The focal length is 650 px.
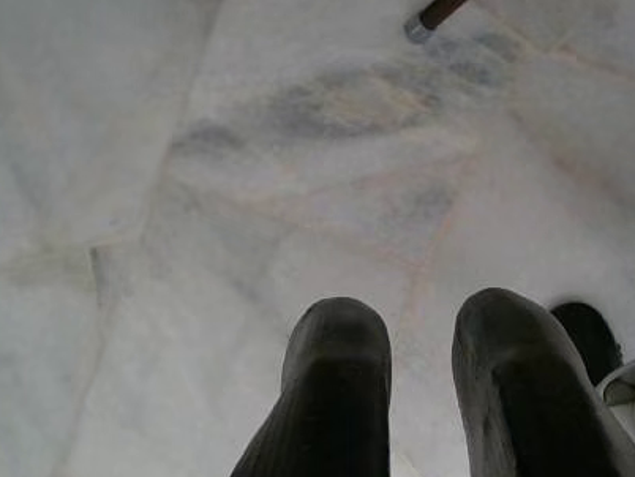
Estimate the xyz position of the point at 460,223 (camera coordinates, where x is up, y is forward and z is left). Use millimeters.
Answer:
(15, 649, -145)

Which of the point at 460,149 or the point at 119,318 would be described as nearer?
the point at 460,149

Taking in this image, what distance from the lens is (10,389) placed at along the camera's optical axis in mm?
796

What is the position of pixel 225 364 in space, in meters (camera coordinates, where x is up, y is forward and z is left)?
(-0.140, 0.720, 0.102)

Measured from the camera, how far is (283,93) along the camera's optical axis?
714 mm

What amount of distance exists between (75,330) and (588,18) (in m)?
0.657

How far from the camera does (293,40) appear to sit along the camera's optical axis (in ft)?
2.342

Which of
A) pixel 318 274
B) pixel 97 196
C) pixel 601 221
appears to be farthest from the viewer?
pixel 97 196

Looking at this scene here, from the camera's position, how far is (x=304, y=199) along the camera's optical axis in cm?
70.1

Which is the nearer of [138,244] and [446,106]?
[446,106]

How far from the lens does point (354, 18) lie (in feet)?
2.277

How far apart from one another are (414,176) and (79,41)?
443 millimetres

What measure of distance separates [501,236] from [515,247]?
0.018 m

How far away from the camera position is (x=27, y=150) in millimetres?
829

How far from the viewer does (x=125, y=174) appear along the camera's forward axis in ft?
2.528

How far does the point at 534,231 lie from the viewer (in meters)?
0.628

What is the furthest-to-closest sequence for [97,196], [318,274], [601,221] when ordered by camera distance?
[97,196]
[318,274]
[601,221]

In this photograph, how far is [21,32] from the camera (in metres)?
0.861

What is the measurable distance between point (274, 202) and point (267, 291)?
0.315ft

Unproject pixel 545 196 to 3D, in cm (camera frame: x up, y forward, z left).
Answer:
(4.2, 62.7, -22.6)

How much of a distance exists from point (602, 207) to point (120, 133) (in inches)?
21.17

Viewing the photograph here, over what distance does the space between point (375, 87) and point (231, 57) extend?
6.58 inches

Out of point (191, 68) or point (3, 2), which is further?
point (3, 2)
